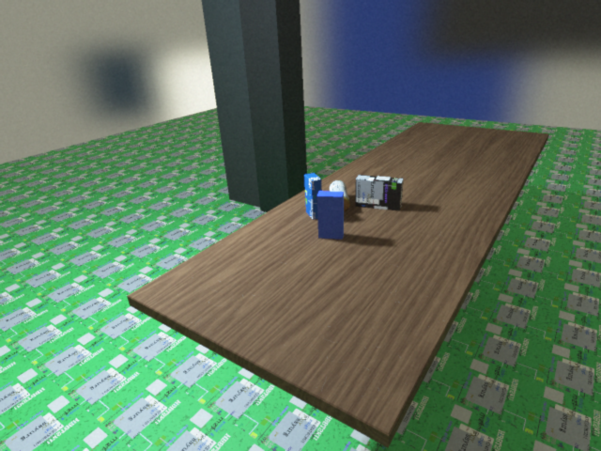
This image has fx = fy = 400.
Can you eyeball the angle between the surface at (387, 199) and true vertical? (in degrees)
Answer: 0
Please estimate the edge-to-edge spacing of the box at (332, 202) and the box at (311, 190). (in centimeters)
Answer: 8
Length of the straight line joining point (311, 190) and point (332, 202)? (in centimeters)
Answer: 13
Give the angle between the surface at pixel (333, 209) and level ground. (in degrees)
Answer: 90
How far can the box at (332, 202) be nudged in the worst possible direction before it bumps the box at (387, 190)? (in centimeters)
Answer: 17
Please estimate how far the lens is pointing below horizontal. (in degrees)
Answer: 27
